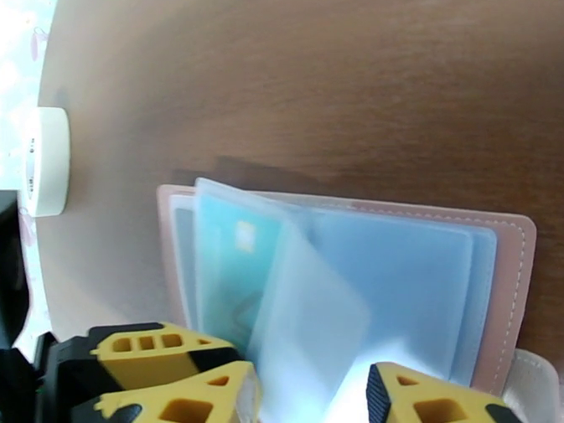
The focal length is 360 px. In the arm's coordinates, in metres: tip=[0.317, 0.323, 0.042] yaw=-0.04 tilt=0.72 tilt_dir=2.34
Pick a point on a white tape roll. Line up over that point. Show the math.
White tape roll: pixel (47, 141)
Spot straight below the gripper: (372, 336)
Offset right in the picture ≈ -0.304 m
Offset up in the picture ≈ 0.097 m
Picture right, in the arm's axes = (cos(yaw), sin(yaw)) = (cos(-0.04), sin(-0.04)) = (0.999, -0.040)
Picture up, in the arm's axes = (-sin(yaw), cos(yaw)) = (0.040, 0.999)
Move = offset right × picture right + offset up × picture up = -0.304 × (0.999, -0.040) + 0.097 × (0.040, 0.999) = (-0.300, 0.109) m
Target = tip + move = (0.317, 0.323) + (-0.300, 0.109) = (0.017, 0.432) m
Length of the move = √((-0.300)² + 0.109²) = 0.319 m
Lined up before moving (within 0.02 m)? 0.319 ≥ 0.02, so no
